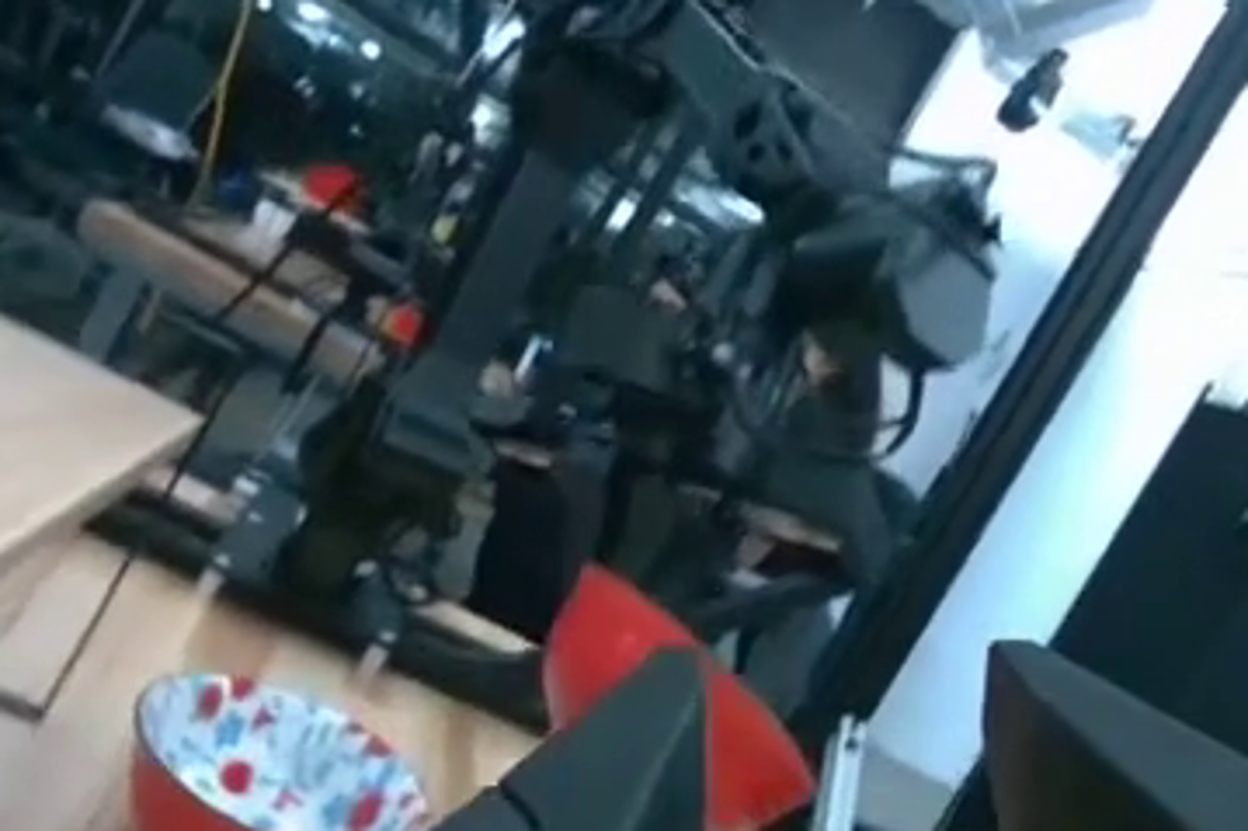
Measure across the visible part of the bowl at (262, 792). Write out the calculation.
Physical span ≈ 11.4 cm
Edge pixels: (133, 792), (422, 792)
Span in the image = 422 - 133 = 289 px
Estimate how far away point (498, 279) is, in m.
0.67
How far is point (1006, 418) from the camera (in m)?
0.82
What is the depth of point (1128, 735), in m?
0.08
